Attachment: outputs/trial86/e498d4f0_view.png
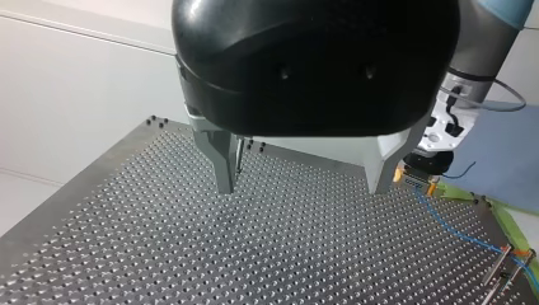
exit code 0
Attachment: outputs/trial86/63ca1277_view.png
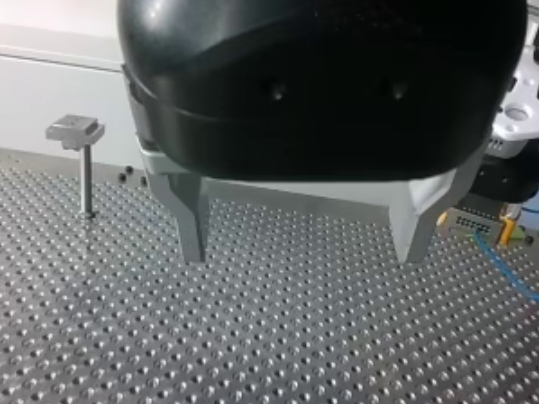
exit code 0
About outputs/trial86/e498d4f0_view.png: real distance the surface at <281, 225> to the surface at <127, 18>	49.1 inches
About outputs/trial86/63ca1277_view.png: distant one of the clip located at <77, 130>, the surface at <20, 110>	The surface at <20, 110>
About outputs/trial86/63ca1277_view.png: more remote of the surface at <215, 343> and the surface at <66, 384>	The surface at <215, 343>
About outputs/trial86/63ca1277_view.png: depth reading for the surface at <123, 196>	26.2 inches
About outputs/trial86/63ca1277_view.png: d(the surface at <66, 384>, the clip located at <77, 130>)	9.6 inches
